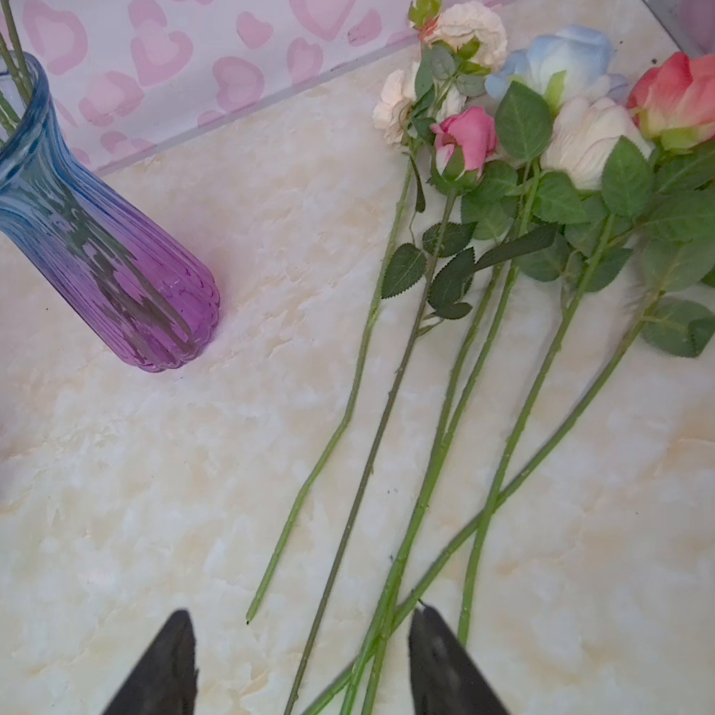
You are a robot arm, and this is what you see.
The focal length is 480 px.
On a round trip from its current spot to the vase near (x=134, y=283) and back, does the gripper's return leg head left in the camera view? -> No.
Pushing the vase rightward: does that bring it nearer the image centre? -> Yes.
